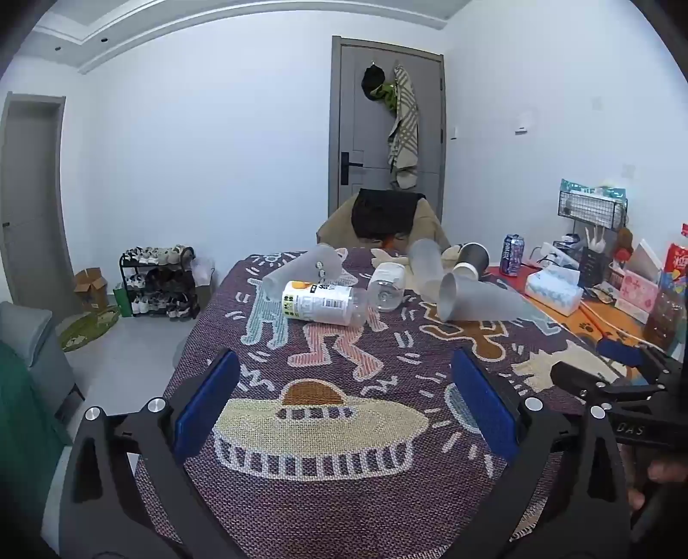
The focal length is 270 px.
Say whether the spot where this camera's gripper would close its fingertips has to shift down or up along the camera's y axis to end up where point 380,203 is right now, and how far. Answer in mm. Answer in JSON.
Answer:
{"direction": "up", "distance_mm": 360}

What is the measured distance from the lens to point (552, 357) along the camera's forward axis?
0.310 meters

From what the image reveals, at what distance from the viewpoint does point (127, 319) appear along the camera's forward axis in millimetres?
1619

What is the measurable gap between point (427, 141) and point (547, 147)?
41.57 inches

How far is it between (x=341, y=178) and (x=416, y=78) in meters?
1.030

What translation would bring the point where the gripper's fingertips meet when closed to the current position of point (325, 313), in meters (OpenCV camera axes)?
(-0.028, 0.022, 0.268)

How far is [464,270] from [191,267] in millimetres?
1811

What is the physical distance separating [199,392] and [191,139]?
6.719 ft

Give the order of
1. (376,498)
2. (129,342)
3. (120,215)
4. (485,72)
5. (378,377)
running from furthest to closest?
(120,215), (129,342), (485,72), (378,377), (376,498)

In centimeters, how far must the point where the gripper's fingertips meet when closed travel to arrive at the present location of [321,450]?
15.6

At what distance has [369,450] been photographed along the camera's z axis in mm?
211

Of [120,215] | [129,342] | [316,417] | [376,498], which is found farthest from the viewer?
[120,215]

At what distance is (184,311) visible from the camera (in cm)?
168.5

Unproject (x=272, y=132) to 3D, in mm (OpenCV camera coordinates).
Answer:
(-496, -993, 1594)

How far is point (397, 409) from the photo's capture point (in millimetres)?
261

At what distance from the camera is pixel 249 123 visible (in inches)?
60.66

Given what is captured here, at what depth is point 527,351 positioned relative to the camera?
13.27 inches

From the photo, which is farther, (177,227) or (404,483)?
(177,227)

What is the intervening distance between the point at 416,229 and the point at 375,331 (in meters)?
0.763

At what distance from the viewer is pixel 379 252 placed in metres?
0.696

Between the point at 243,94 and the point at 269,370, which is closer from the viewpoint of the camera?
the point at 269,370

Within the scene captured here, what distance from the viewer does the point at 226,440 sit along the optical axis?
204 millimetres

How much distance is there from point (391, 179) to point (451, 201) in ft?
1.586

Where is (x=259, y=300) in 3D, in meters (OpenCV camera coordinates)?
(-0.163, 0.048, 0.493)

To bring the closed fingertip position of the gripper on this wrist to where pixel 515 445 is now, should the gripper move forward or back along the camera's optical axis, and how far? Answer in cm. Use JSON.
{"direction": "back", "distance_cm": 7.8}

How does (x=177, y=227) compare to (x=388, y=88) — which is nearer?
(x=388, y=88)

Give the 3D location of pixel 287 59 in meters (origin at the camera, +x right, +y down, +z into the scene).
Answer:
(-0.408, -1.545, 1.395)
